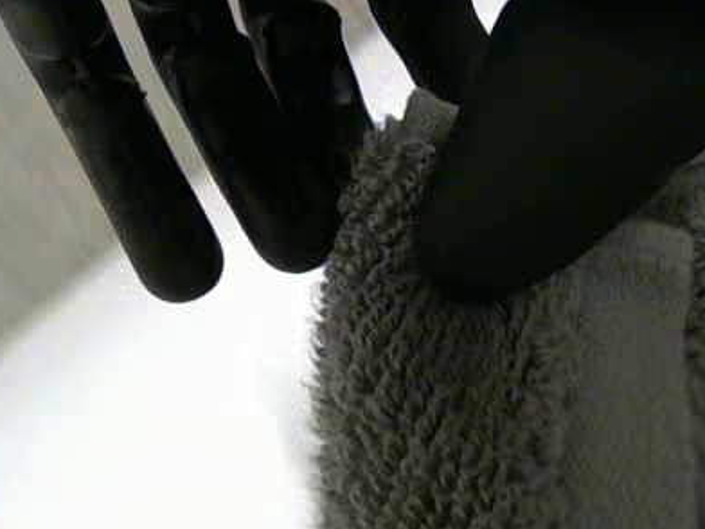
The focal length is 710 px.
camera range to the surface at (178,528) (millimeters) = 291
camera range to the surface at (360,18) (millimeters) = 624
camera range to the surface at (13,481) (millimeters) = 414
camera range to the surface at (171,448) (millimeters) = 344
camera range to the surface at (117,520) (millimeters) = 322
